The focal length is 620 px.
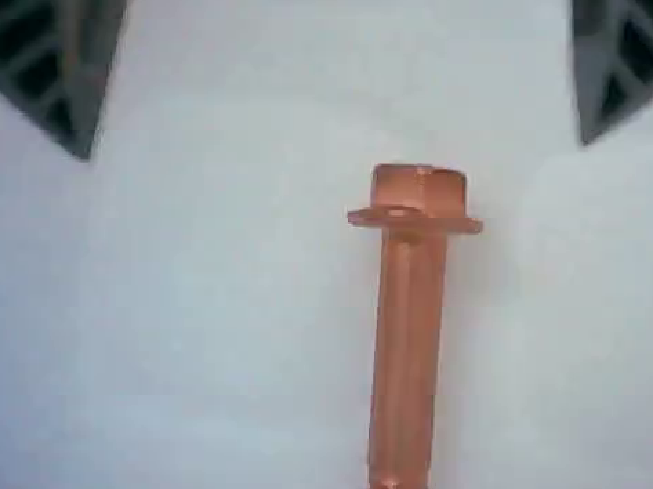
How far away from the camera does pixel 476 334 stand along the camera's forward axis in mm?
236

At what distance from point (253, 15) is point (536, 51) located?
0.336 feet

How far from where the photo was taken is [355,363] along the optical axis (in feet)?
0.778

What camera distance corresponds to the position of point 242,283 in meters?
0.235

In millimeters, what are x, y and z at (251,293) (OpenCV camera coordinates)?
(-28, 18, 235)

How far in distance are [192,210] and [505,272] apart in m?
0.120

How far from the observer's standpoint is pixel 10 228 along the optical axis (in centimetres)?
23.4

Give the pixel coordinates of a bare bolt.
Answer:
(410,375)

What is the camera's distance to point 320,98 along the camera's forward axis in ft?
0.750

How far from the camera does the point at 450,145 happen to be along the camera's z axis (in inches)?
9.02

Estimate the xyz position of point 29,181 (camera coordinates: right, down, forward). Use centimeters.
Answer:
(-10.7, -2.3, 23.2)

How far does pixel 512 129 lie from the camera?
0.748ft

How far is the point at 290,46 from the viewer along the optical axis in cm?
22.7

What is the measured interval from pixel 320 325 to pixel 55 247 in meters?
0.101
